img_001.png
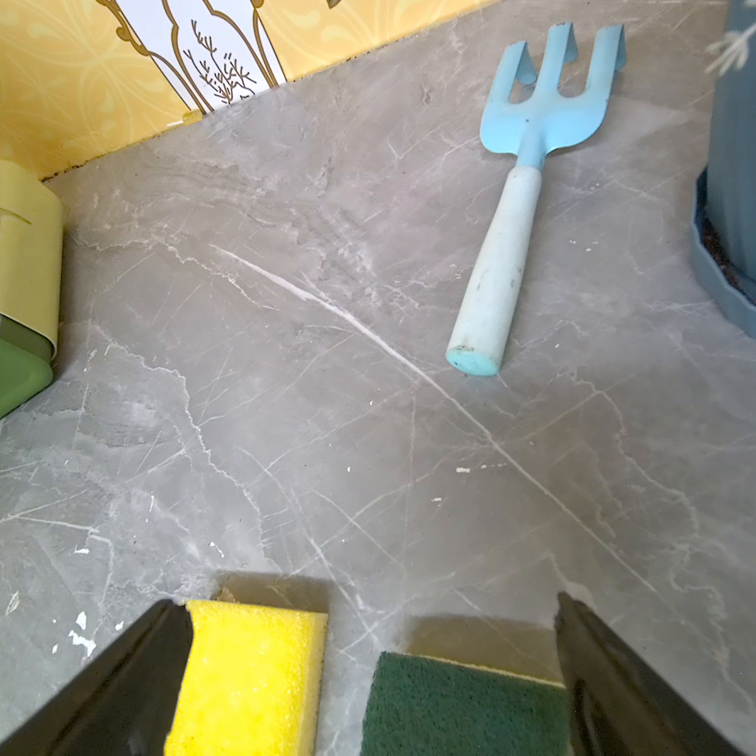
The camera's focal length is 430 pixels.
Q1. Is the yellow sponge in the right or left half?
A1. left

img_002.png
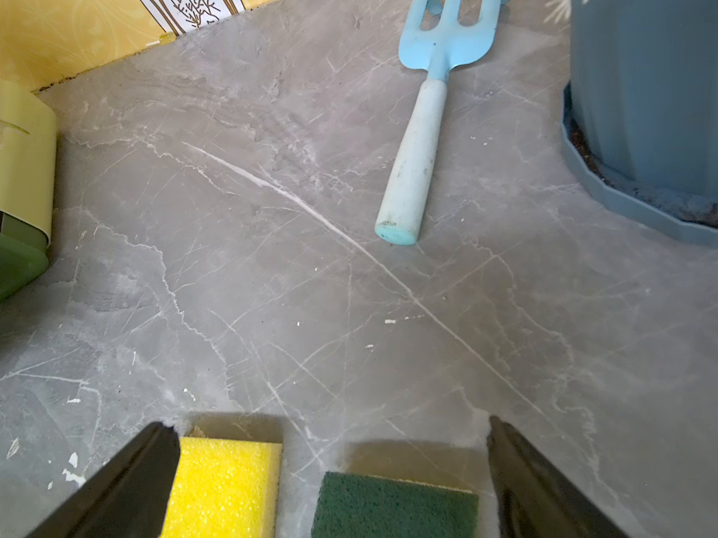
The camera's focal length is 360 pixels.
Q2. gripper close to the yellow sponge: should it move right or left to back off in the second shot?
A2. right

